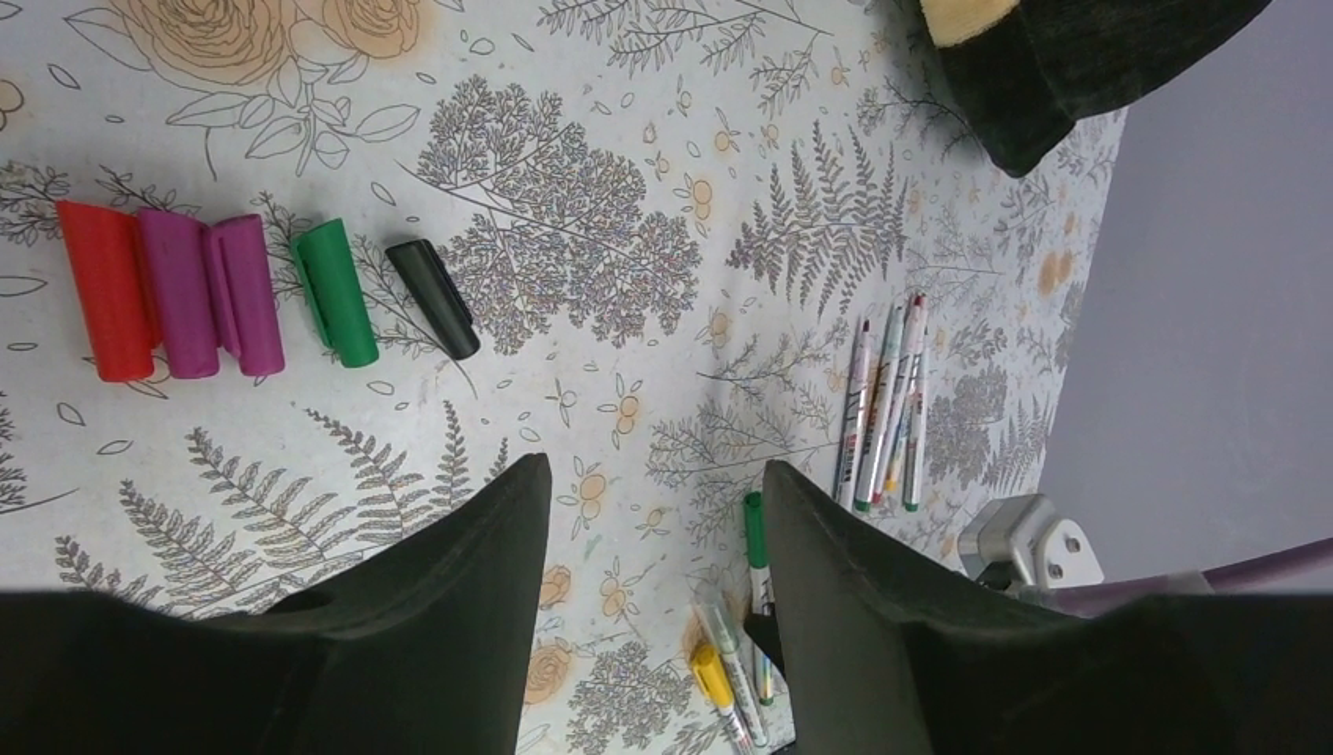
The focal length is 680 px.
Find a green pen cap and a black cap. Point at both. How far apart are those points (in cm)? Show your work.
Green pen cap: at (321, 250), depth ≈ 18.2 cm
Black cap: at (414, 258), depth ≈ 20.0 cm
Offset across the image ≈ 1.9 cm
Depth offset = 20.0 - 18.2 = 1.8 cm
Distance = √(offset across the image² + depth offset²) = √(1.9² + 1.8²) = 2.6 cm
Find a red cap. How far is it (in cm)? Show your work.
Pixel: (99, 228)
Edge pixels: (94, 207), (137, 379)
Span in pixels = √((137 - 94)² + (379 - 207)²) = 177 px
Physical span ≈ 4.0 cm
Depth = focal length × physical span / span in pixels = 680 × 4.0 / 177 = 15.4 cm
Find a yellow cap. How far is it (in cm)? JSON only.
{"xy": [706, 661], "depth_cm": 34.9}
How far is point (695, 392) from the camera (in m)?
0.31
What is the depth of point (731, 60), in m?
0.28
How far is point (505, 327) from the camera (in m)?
0.24
